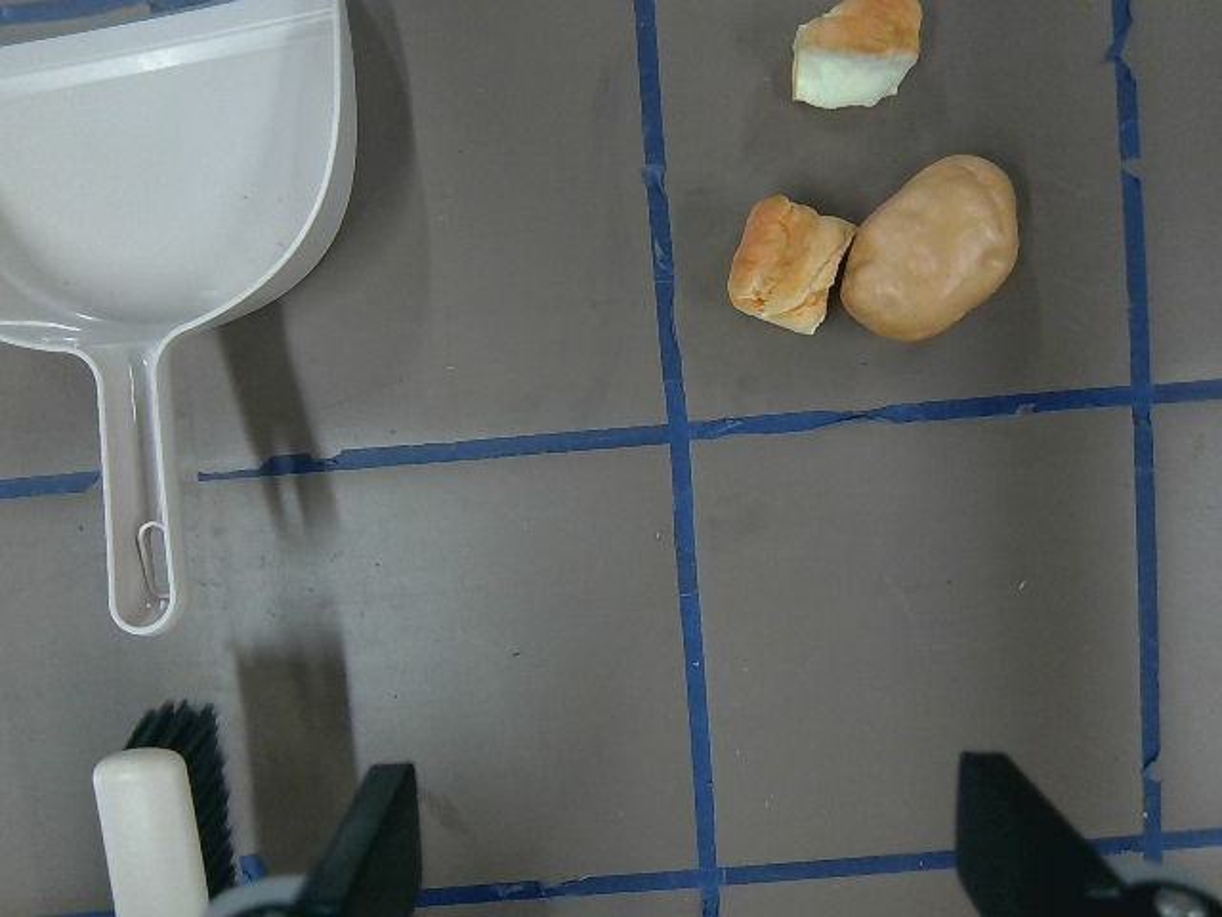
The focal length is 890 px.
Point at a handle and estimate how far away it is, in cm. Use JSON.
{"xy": [134, 392], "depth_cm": 39.2}
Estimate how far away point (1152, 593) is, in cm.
45.9
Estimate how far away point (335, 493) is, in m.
0.46
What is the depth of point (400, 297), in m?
0.45
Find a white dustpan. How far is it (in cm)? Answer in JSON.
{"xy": [180, 148], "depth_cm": 44.5}
